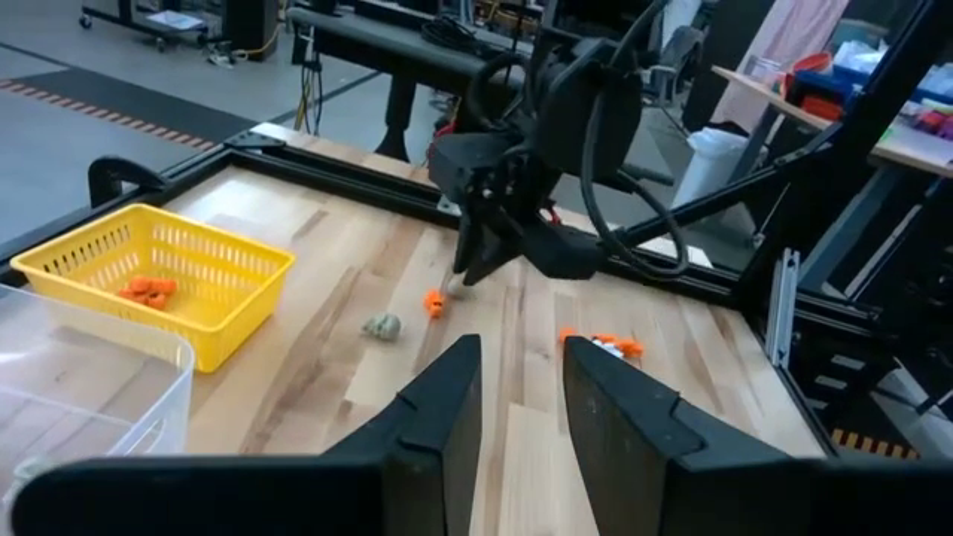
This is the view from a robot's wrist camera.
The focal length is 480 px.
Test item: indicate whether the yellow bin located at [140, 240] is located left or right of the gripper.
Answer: To center on the yellow bin located at [140, 240], the arm must translate left.
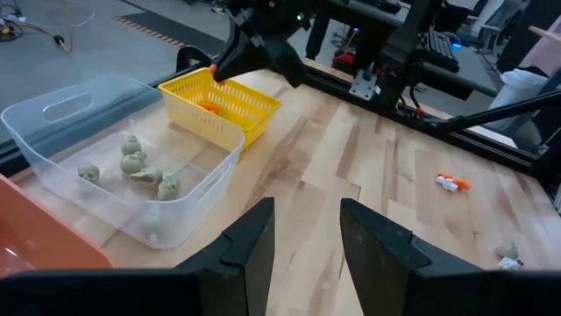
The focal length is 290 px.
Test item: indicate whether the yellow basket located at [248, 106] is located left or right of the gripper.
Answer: To center on the yellow basket located at [248, 106], the arm must translate left.
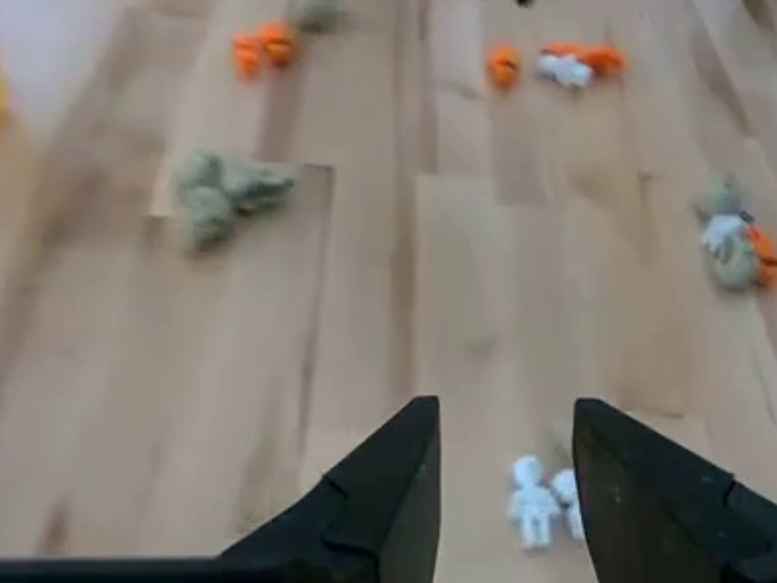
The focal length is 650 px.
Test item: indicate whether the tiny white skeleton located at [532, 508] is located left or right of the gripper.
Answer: To center on the tiny white skeleton located at [532, 508], the arm must translate right.
